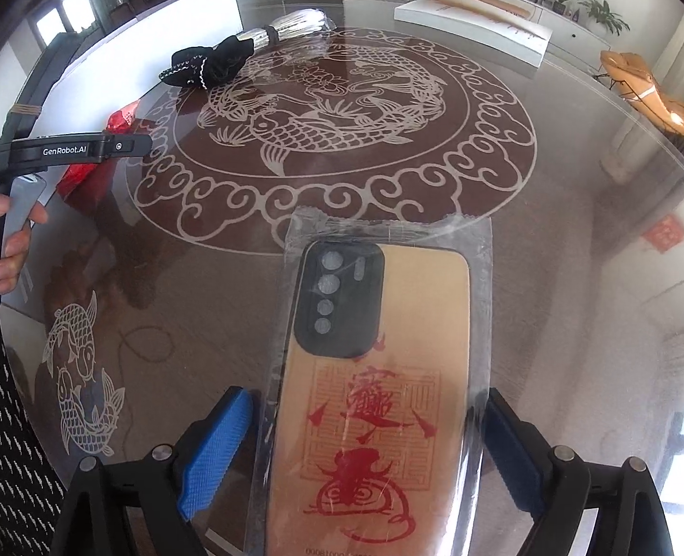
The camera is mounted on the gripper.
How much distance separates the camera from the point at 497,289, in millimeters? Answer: 128 mm
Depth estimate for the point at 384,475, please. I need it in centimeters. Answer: 7.7 cm
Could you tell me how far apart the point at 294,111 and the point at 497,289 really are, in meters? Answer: 0.179 m
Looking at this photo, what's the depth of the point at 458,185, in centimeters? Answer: 15.4 cm
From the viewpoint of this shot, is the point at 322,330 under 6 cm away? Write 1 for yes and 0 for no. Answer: 0
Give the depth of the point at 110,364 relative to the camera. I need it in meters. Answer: 0.124 m
